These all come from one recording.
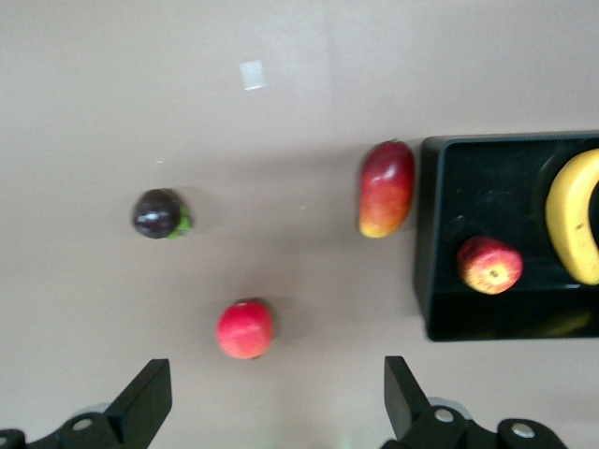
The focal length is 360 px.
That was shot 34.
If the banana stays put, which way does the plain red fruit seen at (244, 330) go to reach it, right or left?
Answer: right
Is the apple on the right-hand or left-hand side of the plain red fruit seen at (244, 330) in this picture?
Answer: right
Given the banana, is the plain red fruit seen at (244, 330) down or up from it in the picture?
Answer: down
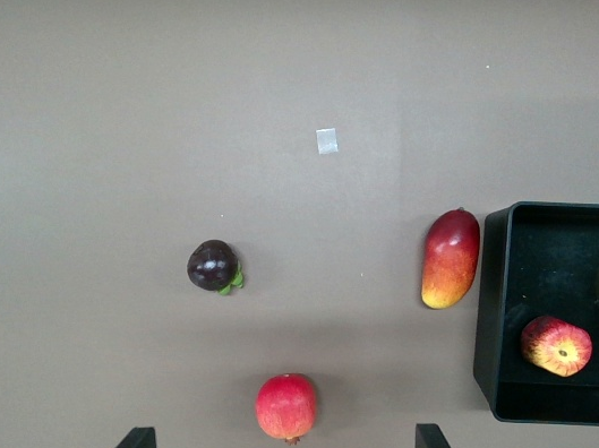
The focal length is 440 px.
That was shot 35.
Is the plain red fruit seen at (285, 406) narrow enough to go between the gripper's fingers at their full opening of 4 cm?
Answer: no
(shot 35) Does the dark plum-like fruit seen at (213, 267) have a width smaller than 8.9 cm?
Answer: yes
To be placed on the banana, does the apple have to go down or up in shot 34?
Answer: up
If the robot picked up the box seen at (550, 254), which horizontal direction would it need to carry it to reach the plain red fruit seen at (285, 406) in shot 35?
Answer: left
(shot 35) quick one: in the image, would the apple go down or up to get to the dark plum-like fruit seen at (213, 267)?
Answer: up
